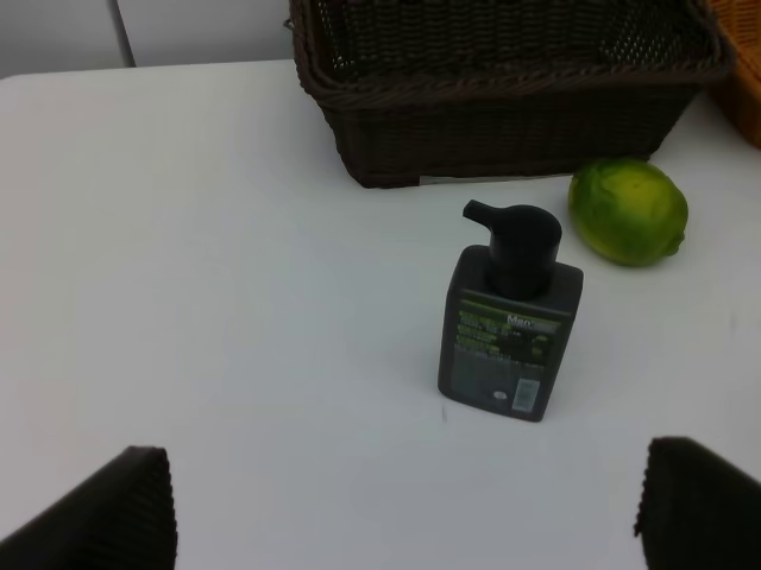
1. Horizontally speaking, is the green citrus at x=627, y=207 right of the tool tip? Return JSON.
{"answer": true}
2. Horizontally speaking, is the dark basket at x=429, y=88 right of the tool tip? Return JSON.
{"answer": true}
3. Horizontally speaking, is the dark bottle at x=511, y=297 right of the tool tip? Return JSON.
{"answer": true}
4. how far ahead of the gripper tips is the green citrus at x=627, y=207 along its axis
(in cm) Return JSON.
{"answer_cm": 34.2}
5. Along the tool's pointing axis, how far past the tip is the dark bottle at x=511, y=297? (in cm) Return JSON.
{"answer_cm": 21.4}
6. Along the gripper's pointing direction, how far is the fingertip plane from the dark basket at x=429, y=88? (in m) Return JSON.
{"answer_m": 0.368}
